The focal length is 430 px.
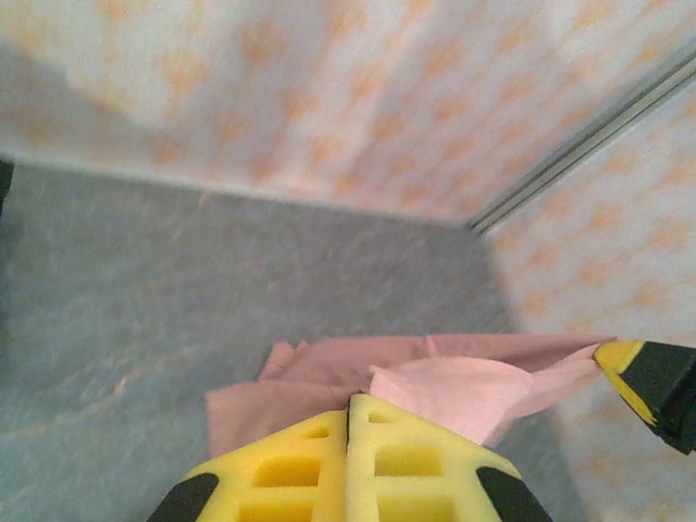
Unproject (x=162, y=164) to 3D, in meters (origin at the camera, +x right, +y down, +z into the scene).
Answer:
(-0.247, -0.133, 0.584)

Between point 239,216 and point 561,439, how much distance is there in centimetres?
63.9

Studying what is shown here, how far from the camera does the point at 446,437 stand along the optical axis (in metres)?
0.067

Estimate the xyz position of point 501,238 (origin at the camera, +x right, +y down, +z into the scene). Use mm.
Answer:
(327, -48, 878)

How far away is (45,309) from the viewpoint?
1.439ft

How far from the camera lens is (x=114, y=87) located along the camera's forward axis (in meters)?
0.476

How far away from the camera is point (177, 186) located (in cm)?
59.0

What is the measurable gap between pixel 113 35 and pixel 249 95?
15.3cm

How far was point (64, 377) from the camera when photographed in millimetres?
418

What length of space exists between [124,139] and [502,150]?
58.1cm

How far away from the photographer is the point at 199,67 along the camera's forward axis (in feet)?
1.564

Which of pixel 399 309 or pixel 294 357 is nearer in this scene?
pixel 294 357

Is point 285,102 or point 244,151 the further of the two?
point 244,151

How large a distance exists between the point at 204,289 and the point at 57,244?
6.65 inches

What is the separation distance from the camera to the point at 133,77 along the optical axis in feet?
1.541

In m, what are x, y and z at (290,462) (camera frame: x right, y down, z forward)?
(-0.008, 0.032, 0.067)

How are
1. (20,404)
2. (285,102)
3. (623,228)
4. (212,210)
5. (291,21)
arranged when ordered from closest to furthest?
(20,404), (291,21), (285,102), (212,210), (623,228)

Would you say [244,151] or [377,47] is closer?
[377,47]

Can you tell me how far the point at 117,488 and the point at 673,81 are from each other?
86.4 cm

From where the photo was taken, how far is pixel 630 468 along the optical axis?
642 millimetres

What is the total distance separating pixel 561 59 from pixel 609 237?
0.298m

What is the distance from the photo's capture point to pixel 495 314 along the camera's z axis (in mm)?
787

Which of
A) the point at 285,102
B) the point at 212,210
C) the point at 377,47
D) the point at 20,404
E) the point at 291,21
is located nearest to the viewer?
the point at 20,404
